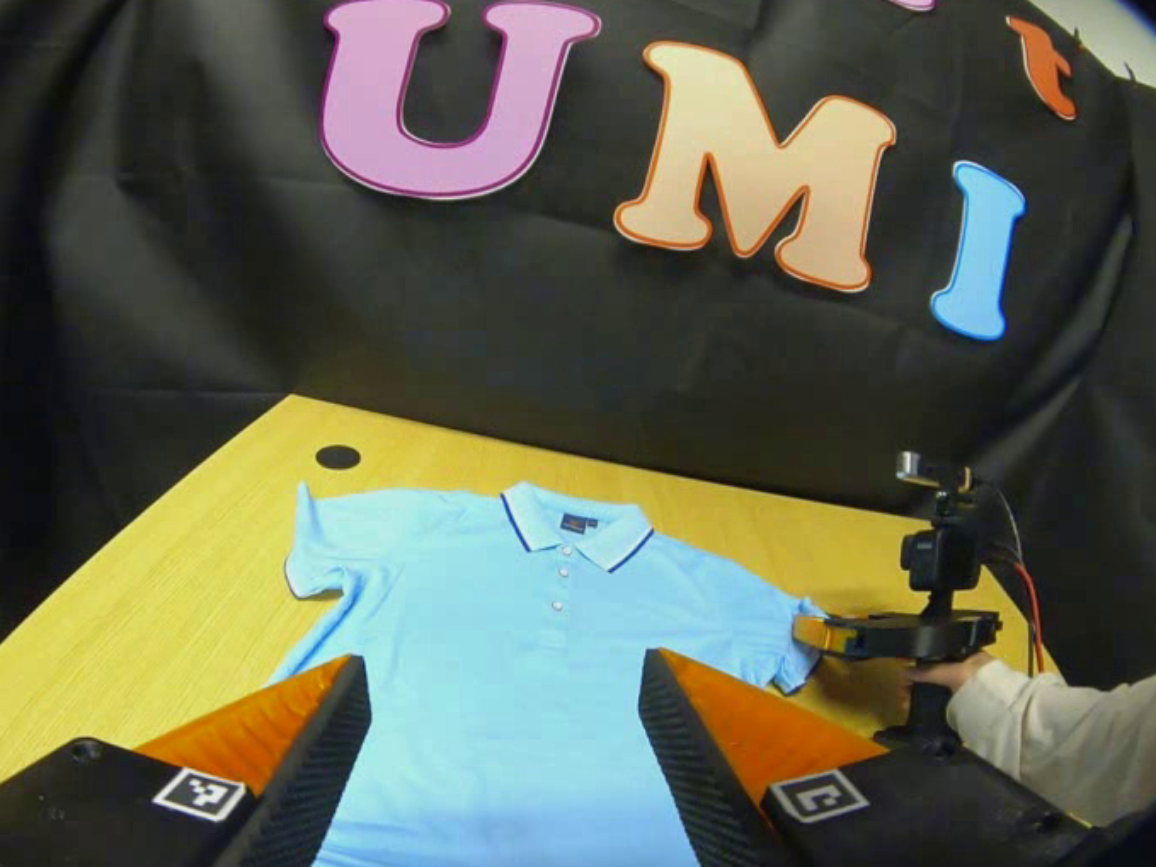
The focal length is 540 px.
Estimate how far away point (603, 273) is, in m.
0.569
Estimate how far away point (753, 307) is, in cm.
56.7
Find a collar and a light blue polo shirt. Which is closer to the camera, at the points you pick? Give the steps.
Collar: at (533, 505), depth ~ 56.2 cm
Light blue polo shirt: at (503, 837), depth ~ 24.3 cm
Depths: 24.3 < 56.2
Closer: light blue polo shirt
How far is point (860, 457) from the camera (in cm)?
64.1
